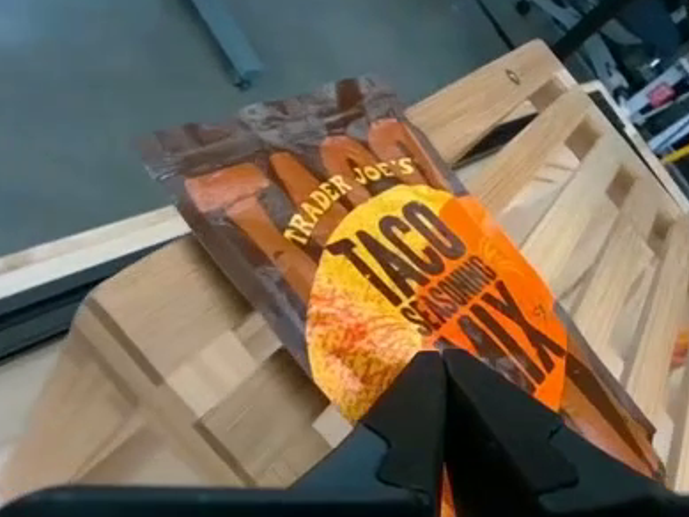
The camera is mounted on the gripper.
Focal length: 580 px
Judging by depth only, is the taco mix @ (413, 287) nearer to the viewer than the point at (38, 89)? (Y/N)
Y

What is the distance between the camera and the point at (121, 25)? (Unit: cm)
roughly 139.6 cm

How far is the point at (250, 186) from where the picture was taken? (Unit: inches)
roughly 4.8 in

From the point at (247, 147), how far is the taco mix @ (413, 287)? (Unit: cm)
roughly 4.7 cm

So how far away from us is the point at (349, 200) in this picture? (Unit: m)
roughly 0.130 m

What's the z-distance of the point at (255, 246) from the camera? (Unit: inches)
roughly 4.5 in

